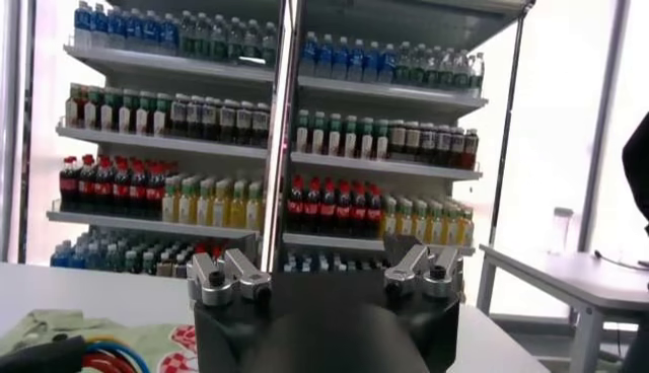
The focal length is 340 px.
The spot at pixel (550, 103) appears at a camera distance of 2.14 m.
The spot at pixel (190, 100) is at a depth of 1.47 m.
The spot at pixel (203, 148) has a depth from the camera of 1.44 m.
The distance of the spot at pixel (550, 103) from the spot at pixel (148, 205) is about 2.39 m.
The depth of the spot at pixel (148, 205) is 1.45 m.
